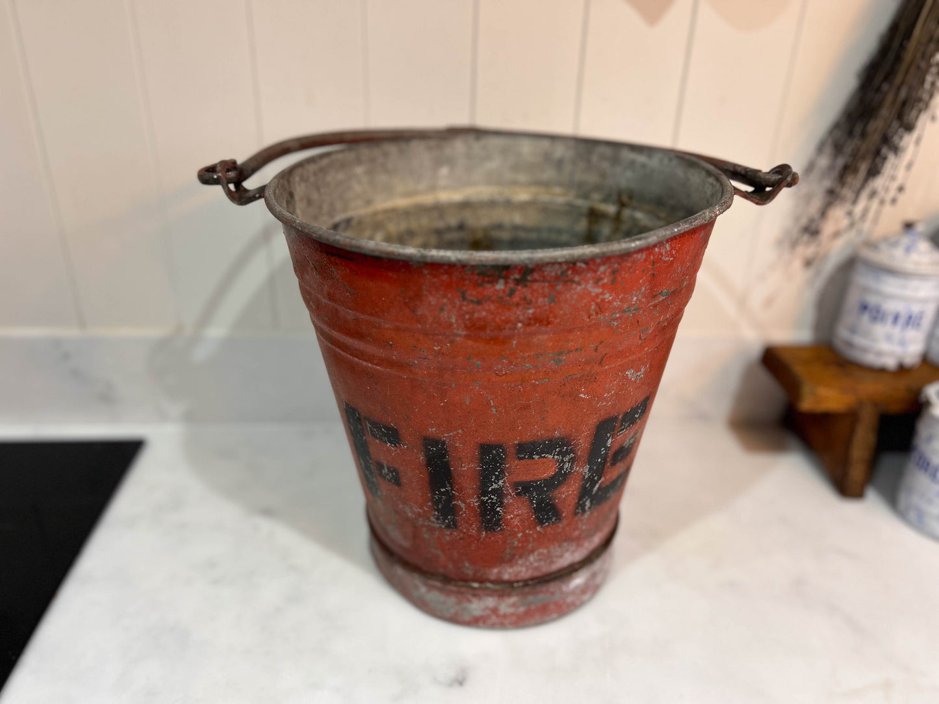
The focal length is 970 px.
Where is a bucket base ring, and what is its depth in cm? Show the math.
Location: (495, 594)
Opposite edges: (392, 585), (596, 590)
Span in pixels = sqrt((596 - 392)^2 + (590 - 585)^2) = 204 px
True span ≈ 14.9 cm
Depth = focal length * true span / span in pixels = 970 * 14.9 / 204 = 70.8 cm
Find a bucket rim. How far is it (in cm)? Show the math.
Location: (504, 253)
Opposite edges: (279, 219), (730, 204)
Span in pixels = sqrt((730 - 279)^2 + (219 - 204)^2) = 451 px
True span ≈ 25.1 cm
Depth = focal length * true span / span in pixels = 970 * 25.1 / 451 = 54.0 cm
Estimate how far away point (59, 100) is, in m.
0.798
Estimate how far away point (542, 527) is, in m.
0.658
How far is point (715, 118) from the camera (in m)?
0.832
